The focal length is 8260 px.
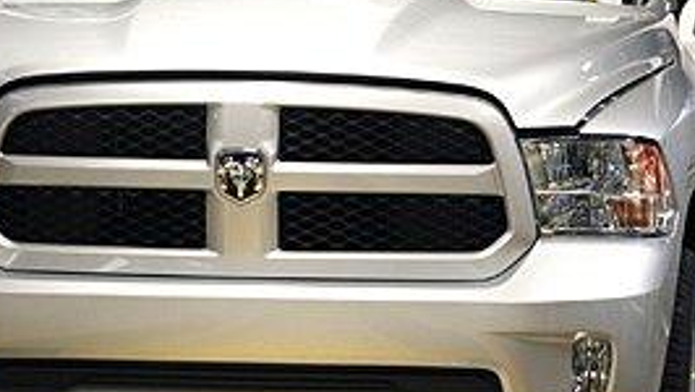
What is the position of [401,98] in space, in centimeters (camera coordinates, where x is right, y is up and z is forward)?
(12, 22, 1878)

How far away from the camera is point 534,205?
18.8 m

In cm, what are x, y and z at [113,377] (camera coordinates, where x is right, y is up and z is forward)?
(-53, -41, 1885)

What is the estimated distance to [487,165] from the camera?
61.6 ft

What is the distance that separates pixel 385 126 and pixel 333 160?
0.47 ft

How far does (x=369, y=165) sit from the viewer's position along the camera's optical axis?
18.8 m

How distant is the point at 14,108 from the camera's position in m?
19.0

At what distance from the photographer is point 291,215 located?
1880cm

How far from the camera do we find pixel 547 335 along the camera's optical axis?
1859cm

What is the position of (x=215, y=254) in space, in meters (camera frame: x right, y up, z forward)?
(-0.30, -0.13, 18.76)

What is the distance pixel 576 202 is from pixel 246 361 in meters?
0.86

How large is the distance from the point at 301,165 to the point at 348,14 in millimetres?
953

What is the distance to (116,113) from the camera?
19.0 meters

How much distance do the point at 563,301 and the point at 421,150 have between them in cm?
54

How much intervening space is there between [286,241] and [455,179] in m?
0.41

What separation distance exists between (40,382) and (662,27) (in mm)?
2595

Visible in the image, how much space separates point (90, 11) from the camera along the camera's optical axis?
20.1 m

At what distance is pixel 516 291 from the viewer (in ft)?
61.1
